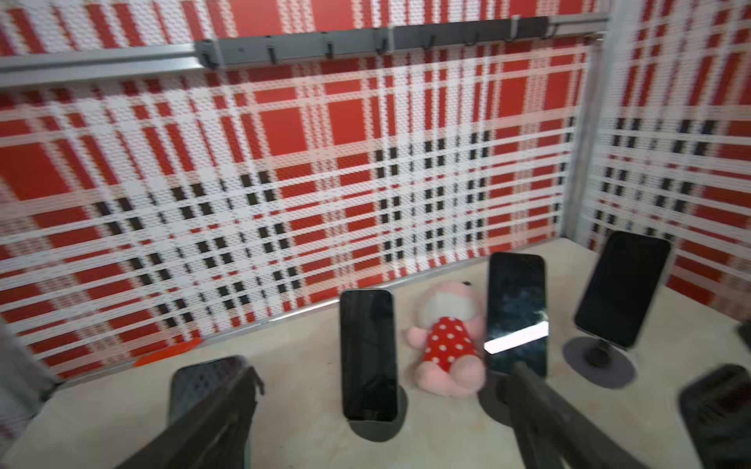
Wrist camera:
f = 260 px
For the phone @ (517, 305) to line up with the gripper, a person would need to move it in this view to the left.
To place the pink plush toy at the round matte grey stand @ (595, 360), the robot would have to move it horizontally to the right in the image.
